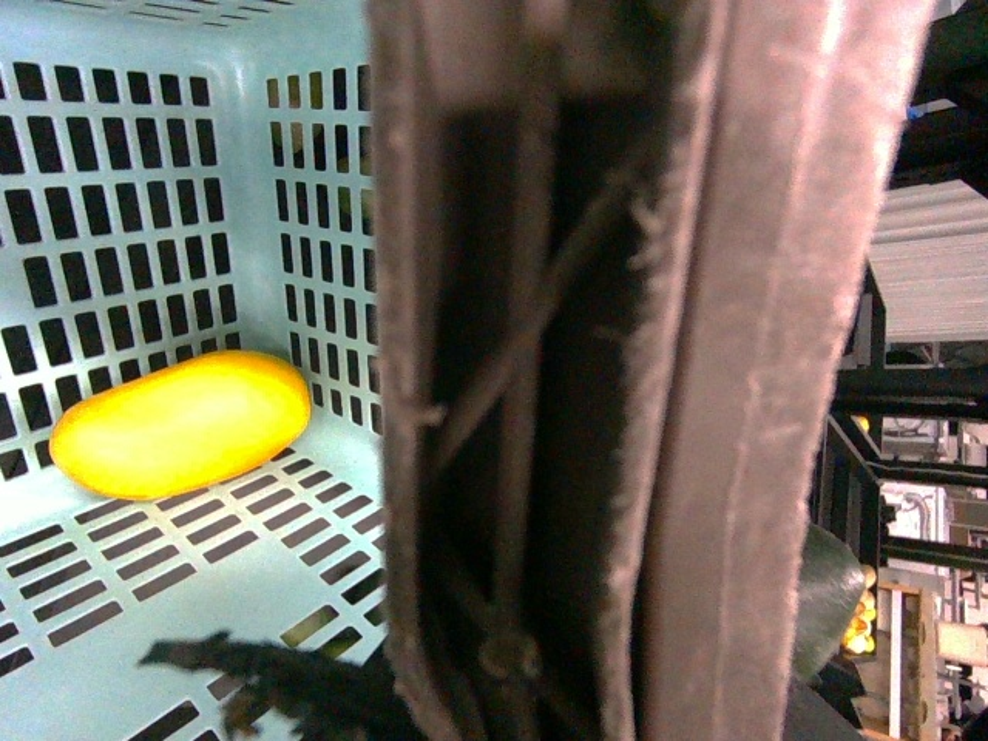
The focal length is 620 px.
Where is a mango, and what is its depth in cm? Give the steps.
Position in the image: (190, 425)
Endpoints: (162, 370), (201, 486)
Size in pixels = √((201 − 162)² + (486 − 370)²) = 122 px
Real size ≈ 5.7 cm
Depth = focal length × real size / size in pixels = 620 × 5.7 / 122 = 29.0 cm
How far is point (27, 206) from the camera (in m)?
0.247
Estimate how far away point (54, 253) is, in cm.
25.9
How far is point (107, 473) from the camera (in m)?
0.266
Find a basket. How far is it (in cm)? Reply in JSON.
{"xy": [187, 138], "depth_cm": 28.1}
